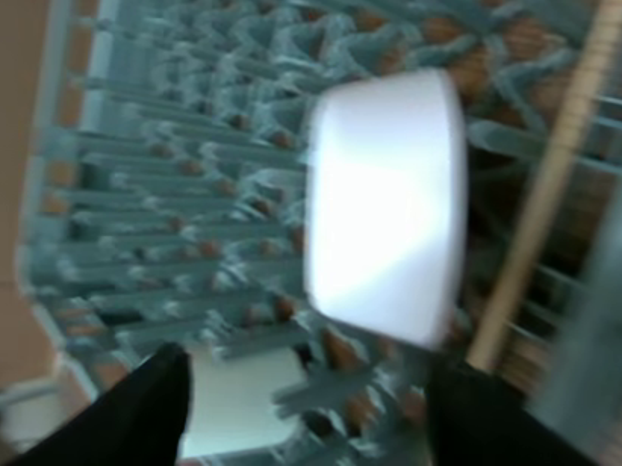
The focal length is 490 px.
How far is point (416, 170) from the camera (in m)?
0.184
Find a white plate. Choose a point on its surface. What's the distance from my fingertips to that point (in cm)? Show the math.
Where the fingertips would meet: pixel (305, 368), depth ≈ 9.5 cm
White plate: pixel (388, 177), depth ≈ 19.2 cm
Ahead = object depth - fingertip depth = 19.2 - 9.5 = 9.7 cm
Right of the fingertips ≈ 3.1 cm
Down from the fingertips ≈ -4.0 cm
Total distance = sqrt(ahead^2 + right^2 + down^2) = sqrt(9.7^2 + 3.1^2 + (-4.0)^2) = 10.9 cm
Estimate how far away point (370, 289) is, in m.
0.192
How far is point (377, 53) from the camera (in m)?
0.303
